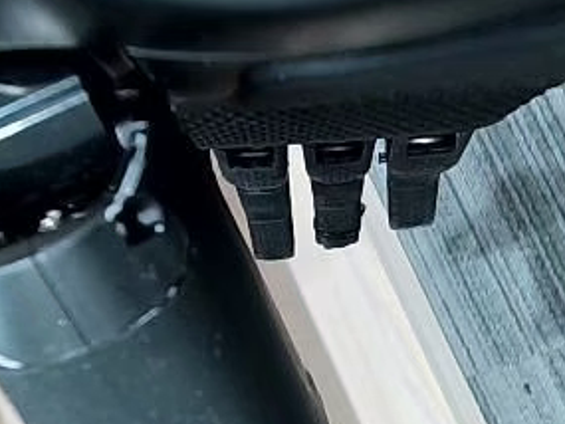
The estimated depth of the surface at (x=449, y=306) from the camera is 26.2 in.
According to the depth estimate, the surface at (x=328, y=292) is 26.3 in from the camera.
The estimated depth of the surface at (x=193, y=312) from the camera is 2.4 in.
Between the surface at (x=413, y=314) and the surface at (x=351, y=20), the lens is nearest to the surface at (x=351, y=20).
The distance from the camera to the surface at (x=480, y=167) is 25.8 in.
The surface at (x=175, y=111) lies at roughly 2.5 in from the camera.
